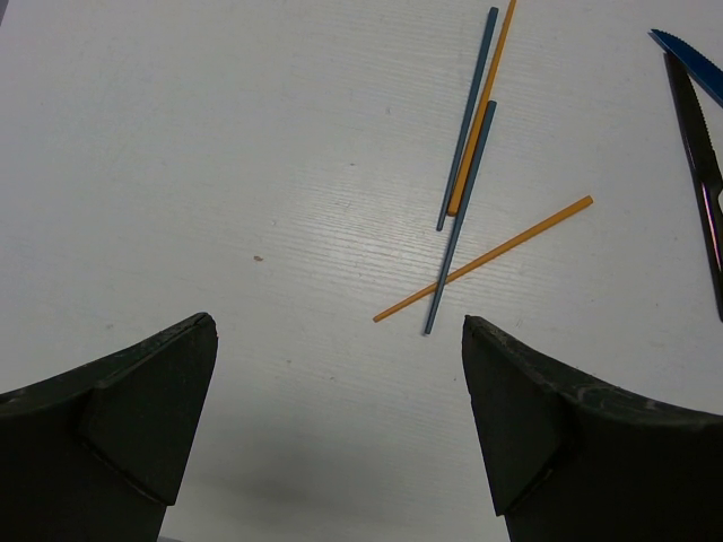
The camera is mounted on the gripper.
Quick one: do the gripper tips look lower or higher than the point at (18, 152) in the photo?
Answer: lower
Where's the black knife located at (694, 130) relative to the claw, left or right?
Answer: right
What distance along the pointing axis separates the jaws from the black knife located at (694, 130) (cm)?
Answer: 22.2 cm
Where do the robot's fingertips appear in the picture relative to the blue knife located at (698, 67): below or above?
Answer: below
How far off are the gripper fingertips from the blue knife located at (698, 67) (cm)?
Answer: 38.6 cm
